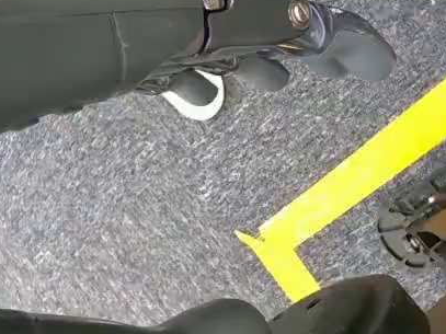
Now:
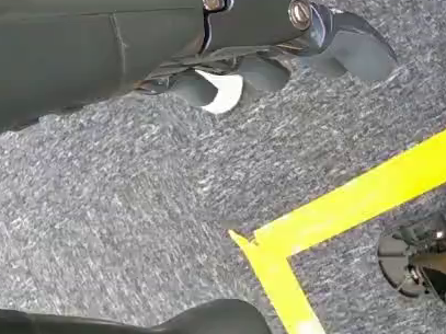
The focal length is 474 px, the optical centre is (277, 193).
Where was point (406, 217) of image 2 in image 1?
[399, 189]
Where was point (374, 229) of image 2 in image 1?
[371, 206]
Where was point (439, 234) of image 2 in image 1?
[431, 199]
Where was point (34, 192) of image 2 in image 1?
[51, 224]
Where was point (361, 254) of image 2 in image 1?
[363, 233]
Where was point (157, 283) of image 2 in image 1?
[177, 293]
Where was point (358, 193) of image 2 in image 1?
[350, 173]
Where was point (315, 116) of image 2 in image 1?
[296, 106]
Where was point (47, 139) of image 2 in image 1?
[54, 172]
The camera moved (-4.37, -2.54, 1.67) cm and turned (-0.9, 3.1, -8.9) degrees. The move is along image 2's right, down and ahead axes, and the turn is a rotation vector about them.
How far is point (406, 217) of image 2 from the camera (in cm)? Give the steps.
Match in image 1: (399, 189)
Lens distortion: small
With the camera's turn undone = (399, 189) rotated by (0.9, -3.1, 8.9) degrees = (372, 198)
Parallax in x = 372 - 406 = -34 px
Pixels from centre = 372 - 277 = 95 px
Depth = (focal length * move right - pixels from centre * move ahead) / parallax = (474 * (-4.37) - 95 * 1.67) / (-34) = (-2071.38 - 158.65) / (-34) = -2230.03 / (-34) = 65.6 cm
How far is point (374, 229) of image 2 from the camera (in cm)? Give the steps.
Match in image 1: (371, 206)
Lens distortion: small
With the camera's turn undone = (371, 206) rotated by (0.9, -3.1, 8.9) degrees = (342, 211)
Parallax in x = 342 - 374 = -32 px
Pixels from centre = 342 - 277 = 65 px
Depth = (focal length * move right - pixels from centre * move ahead) / parallax = (474 * (-4.37) - 65 * 1.67) / (-32) = (-2071.38 - 108.55) / (-32) = -2179.93 / (-32) = 68.1 cm
